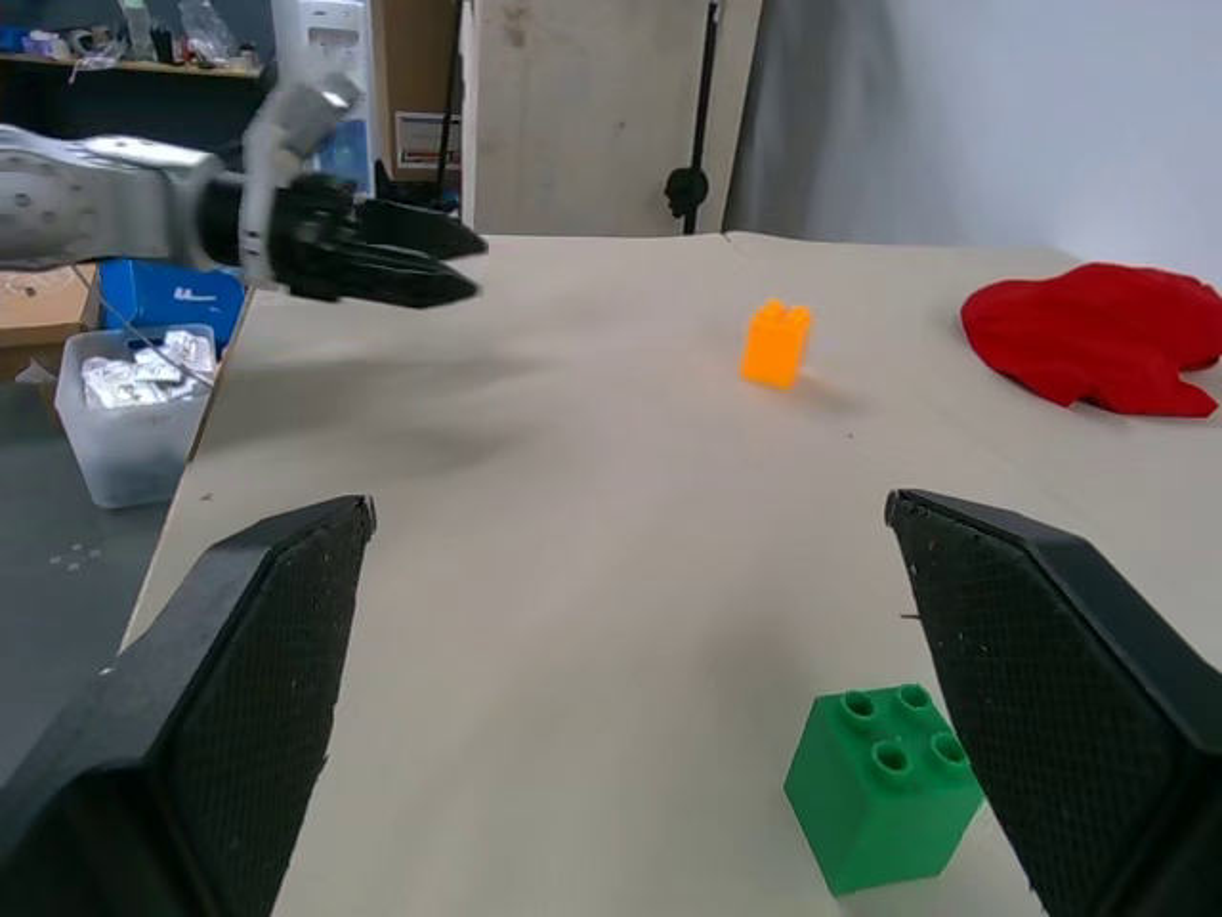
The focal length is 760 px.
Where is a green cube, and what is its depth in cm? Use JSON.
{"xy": [884, 793], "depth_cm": 16.8}
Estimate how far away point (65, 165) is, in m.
0.32
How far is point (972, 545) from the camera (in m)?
0.08
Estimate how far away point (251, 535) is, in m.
0.08
